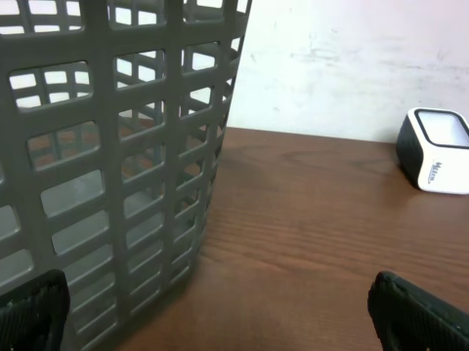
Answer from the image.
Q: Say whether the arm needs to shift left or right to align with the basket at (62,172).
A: left
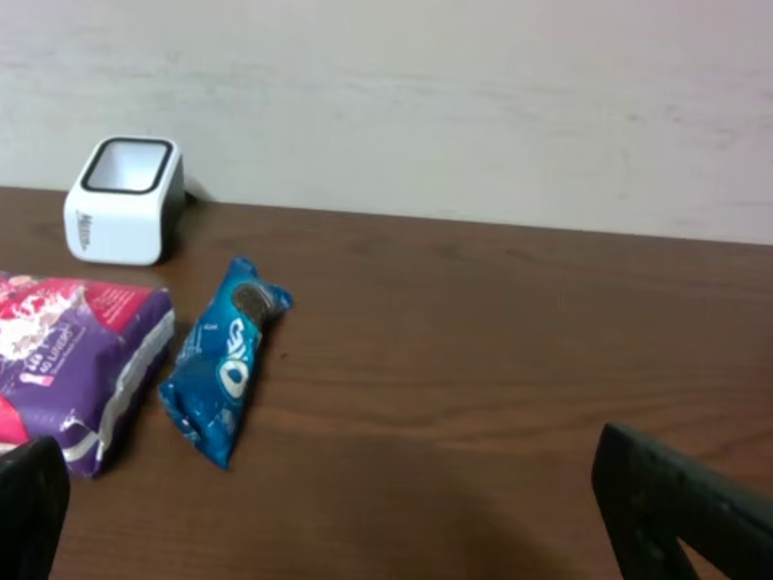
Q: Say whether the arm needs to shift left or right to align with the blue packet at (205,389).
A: left
